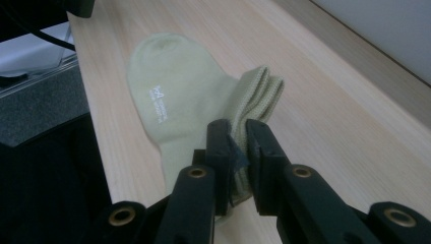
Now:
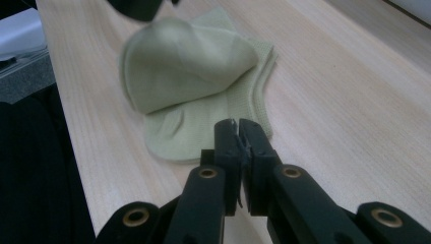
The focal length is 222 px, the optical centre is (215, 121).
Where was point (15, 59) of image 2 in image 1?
[27, 76]
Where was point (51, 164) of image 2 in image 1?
[75, 224]
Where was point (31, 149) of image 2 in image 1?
[55, 206]
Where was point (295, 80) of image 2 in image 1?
[356, 182]
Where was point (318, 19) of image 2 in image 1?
[373, 111]
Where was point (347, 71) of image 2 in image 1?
[411, 176]
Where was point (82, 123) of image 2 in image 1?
hidden
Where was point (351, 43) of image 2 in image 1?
[411, 142]
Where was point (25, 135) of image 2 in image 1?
[50, 189]
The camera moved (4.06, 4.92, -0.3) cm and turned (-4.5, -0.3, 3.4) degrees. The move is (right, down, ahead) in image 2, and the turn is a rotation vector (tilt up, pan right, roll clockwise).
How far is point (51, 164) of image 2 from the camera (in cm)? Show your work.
Same point in image 1: (75, 224)
Lens distortion: small
Without the rotation = (75, 224) rotated by (4.5, 0.3, -3.4) degrees = (87, 211)
Disparity in y = 211 - 164 = 47 px
Pixels from centre = 211 - 121 = 90 px
Depth = (focal length * move down - pixels from centre * move ahead) / disparity = (222 * 4.92 - 90 * (-0.3)) / 47 = (1092.24 - (-27)) / 47 = 1119.24 / 47 = 23.8 cm
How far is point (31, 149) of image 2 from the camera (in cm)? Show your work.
Same point in image 1: (55, 206)
Lens distortion: small
Without the rotation = (55, 206) rotated by (4.5, 0.3, -3.4) degrees = (66, 195)
Disparity in y = 195 - 149 = 46 px
Pixels from centre = 195 - 121 = 74 px
Depth = (focal length * move down - pixels from centre * move ahead) / disparity = (222 * 4.92 - 74 * (-0.3)) / 46 = (1092.24 - (-22.2)) / 46 = 1114.44 / 46 = 24.2 cm
